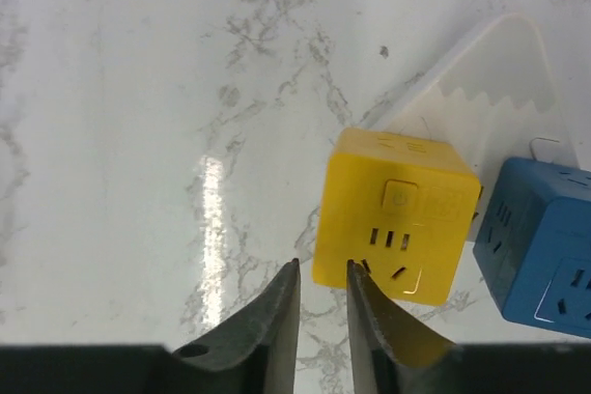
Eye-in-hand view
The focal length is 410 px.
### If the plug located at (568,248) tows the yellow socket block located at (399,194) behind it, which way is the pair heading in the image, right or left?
right

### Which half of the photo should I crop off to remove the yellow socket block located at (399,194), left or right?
right

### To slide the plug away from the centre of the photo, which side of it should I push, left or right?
left

